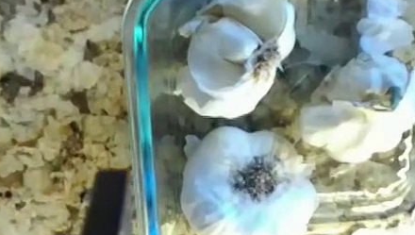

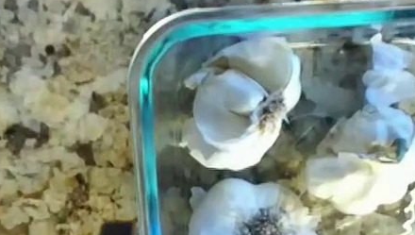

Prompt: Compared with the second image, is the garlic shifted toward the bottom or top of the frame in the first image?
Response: Top.

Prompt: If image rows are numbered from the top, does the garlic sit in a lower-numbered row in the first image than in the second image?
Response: Yes.

